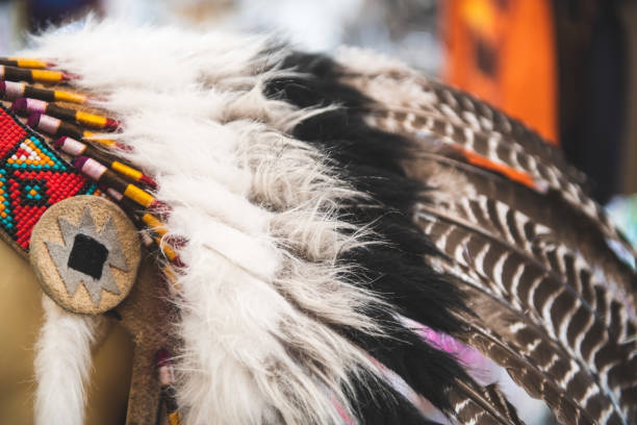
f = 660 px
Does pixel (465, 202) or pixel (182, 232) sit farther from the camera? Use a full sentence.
For pixel (465, 202) versus pixel (182, 232), the deeper object is pixel (465, 202).

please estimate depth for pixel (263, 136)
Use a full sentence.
The depth of pixel (263, 136) is 16.4in.

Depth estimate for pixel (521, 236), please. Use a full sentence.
Pixel (521, 236) lies at roughly 18.4in from the camera.

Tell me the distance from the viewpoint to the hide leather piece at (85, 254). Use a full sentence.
The distance between the lens and the hide leather piece at (85, 254) is 14.7in.

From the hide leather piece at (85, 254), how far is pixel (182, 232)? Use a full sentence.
The distance separating the hide leather piece at (85, 254) and pixel (182, 232) is roughly 2.2in.

